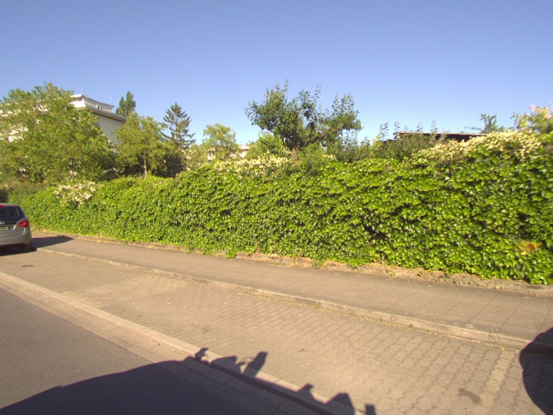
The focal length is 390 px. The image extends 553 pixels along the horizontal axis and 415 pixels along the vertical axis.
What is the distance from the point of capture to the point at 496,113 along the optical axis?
2699 cm

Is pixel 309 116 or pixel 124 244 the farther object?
pixel 124 244

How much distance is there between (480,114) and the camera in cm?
2856

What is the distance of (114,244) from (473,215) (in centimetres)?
979

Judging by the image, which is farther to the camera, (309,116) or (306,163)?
(309,116)

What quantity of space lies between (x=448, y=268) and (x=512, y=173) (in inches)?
63.8

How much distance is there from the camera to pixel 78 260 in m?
9.70

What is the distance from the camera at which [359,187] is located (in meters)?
6.77

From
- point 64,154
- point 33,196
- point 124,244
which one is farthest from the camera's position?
point 64,154

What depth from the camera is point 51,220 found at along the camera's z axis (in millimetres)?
17180

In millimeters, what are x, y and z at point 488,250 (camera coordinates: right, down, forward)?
(3055, 608, 5852)

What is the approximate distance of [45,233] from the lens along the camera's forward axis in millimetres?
16404

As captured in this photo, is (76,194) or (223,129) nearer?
(76,194)

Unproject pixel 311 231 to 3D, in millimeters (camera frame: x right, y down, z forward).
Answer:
(661, 439, 7524)

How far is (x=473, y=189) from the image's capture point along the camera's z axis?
588 centimetres

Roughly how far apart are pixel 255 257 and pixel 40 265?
5371 mm

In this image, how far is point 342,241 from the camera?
23.6 ft

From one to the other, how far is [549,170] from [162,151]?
51.2m

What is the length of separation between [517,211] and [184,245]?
7385 mm

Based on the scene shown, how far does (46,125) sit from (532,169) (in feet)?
159

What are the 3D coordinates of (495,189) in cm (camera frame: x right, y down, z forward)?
(307, -25, 566)

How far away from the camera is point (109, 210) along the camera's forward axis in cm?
1320

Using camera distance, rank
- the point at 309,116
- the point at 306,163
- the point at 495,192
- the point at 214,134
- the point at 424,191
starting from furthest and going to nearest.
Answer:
the point at 214,134
the point at 309,116
the point at 306,163
the point at 424,191
the point at 495,192
